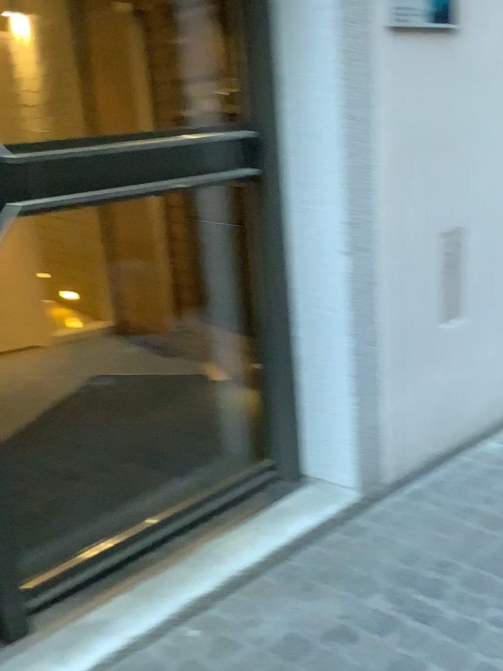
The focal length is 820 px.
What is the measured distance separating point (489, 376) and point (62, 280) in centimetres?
258

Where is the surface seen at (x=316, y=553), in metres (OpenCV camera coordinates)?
(0.19, 0.64, 2.37)

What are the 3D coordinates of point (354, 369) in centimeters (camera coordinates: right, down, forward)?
(31, 10, 249)

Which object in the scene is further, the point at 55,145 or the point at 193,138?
the point at 193,138

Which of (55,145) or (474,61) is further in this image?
(474,61)

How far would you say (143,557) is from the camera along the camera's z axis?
226cm

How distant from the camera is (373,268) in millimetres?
2493

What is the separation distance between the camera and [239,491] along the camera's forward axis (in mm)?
2565

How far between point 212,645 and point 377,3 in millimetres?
1772

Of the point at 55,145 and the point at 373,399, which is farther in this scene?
the point at 373,399

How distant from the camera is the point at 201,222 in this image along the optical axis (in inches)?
152

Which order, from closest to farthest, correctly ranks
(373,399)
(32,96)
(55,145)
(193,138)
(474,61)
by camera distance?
(55,145), (193,138), (373,399), (474,61), (32,96)

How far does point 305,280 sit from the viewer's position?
8.15 feet

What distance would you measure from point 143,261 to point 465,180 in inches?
79.9

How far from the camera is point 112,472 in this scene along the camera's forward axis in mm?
2943

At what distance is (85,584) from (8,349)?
2729 millimetres

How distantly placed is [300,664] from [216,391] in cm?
186

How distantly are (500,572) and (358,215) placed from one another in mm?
1084

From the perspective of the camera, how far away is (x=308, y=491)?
260 centimetres

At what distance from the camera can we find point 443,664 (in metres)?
1.84

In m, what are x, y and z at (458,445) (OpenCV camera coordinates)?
(0.78, 0.41, 3.05)

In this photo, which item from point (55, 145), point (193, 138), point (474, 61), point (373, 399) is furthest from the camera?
point (474, 61)

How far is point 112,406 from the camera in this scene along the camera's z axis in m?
3.64
